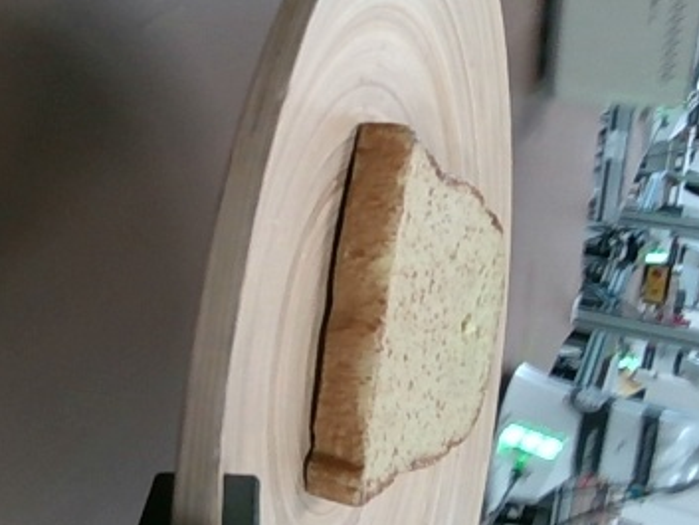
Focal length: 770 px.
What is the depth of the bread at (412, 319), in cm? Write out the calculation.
Physical size ≈ 10.2 cm
Edges: (387, 487), (437, 160)
Size in the image = √((437 - 387)² + (487 - 160)²) = 331 px
Depth = focal length × physical size / size in the image = 770 × 10.2 / 331 = 23.7 cm
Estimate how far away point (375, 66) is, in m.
0.222
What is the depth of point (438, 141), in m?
0.276
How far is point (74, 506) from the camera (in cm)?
32.4
